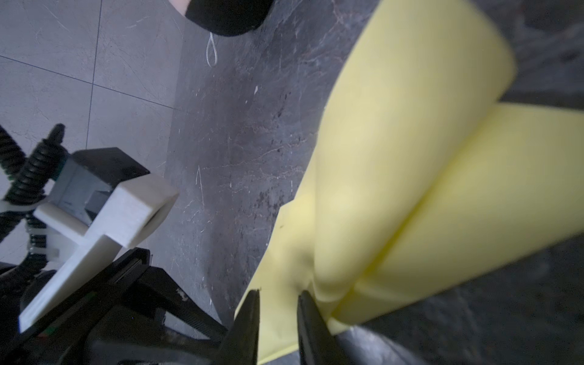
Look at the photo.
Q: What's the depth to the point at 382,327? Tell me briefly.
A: That's 2.7in.
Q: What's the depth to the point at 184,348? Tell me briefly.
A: Estimated at 4.7in.
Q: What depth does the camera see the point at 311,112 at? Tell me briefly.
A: Looks like 4.3in.
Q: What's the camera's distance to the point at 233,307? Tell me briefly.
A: It's about 6.2in away.
